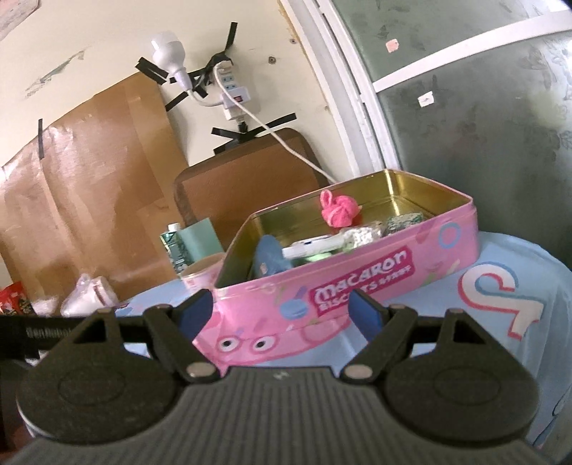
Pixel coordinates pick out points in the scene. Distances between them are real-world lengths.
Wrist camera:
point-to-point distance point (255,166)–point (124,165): 0.33 metres
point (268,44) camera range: 0.60 metres
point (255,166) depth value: 0.62 metres
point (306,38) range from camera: 0.57 metres
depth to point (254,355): 0.24 metres
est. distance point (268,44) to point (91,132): 0.52 metres
